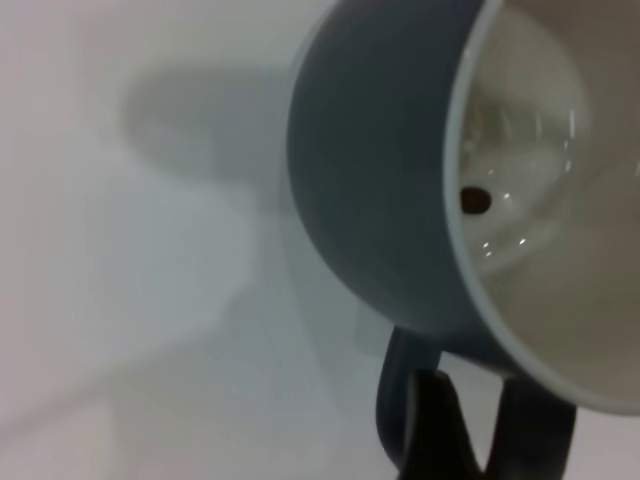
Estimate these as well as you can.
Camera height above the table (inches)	6.6
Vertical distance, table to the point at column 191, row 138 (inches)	0.0
